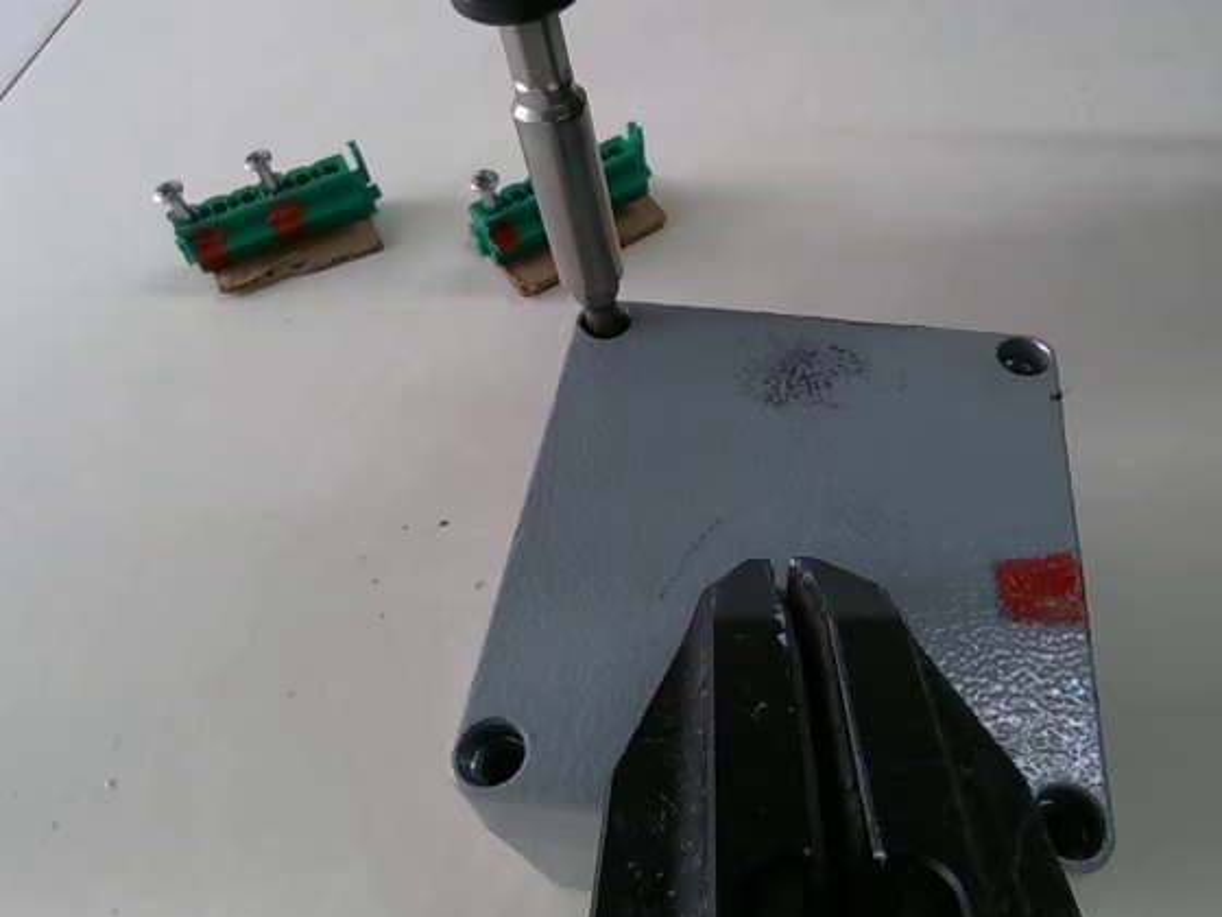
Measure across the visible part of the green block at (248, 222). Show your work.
Real span ≈ 4.8 cm
Endpoints: (182, 248), (369, 175)
Span in the image = √((369 − 182)² + (248 − 175)²) = 201 px
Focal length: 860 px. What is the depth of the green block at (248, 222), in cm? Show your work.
Distance = focal length × real span / span in the image = 860 × 4.8 / 201 = 20.5 cm
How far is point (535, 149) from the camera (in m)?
0.10
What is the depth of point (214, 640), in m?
0.16
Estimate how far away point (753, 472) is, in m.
0.12
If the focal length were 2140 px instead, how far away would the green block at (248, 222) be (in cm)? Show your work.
Distance = focal length × real span / span in the image = 2140 × 4.8 / 201 = 51.1 cm
